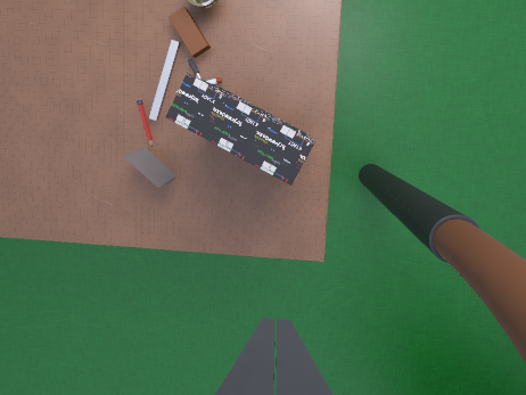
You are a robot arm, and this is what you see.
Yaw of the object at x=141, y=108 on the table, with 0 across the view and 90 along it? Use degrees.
~76°.
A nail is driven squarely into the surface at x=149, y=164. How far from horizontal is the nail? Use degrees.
~11°.
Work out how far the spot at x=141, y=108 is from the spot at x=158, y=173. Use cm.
~12.6 centimetres.
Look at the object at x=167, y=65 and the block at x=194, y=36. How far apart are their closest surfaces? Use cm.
~0.9 centimetres.
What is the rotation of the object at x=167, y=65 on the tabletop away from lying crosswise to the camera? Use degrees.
~71°.
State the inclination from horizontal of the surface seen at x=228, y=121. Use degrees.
~0°.
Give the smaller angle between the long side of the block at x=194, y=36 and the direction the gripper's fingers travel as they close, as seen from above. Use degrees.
~58°.
